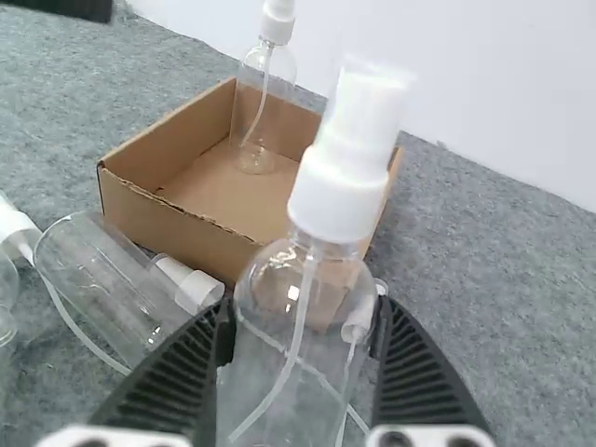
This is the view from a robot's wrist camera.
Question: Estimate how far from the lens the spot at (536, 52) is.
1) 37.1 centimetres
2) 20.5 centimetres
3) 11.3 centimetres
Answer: 1)

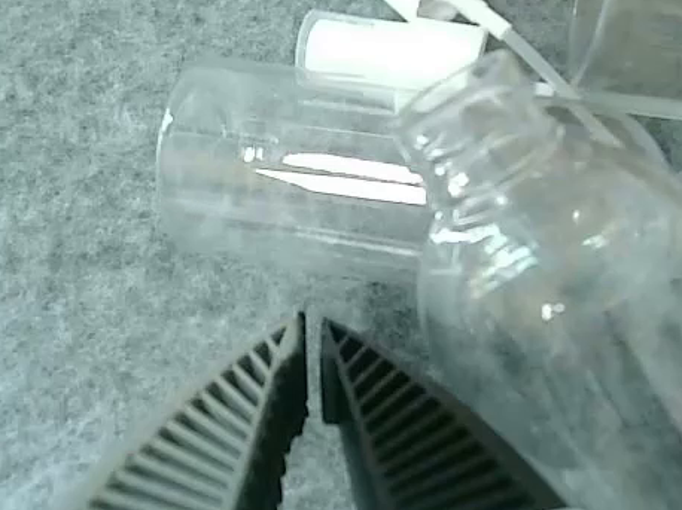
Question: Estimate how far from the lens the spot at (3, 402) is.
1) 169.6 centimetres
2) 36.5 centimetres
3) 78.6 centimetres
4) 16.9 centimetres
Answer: 4)

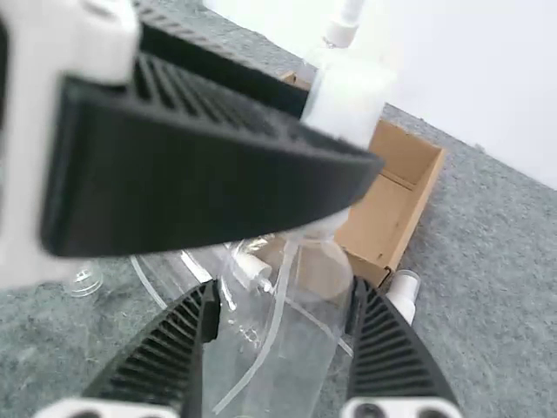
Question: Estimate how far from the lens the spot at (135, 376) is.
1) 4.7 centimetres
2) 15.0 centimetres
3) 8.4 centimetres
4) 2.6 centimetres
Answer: 3)

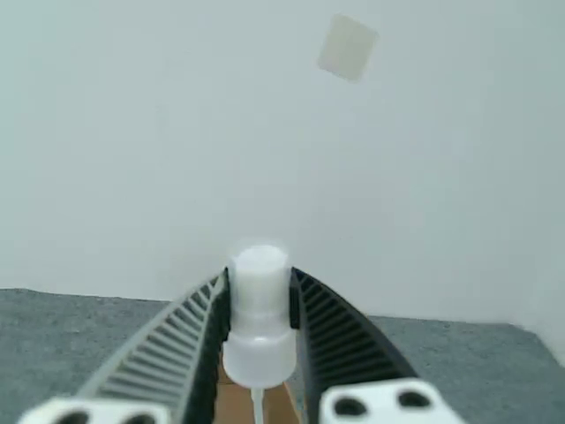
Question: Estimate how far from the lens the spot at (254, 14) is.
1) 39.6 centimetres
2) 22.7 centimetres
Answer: 1)

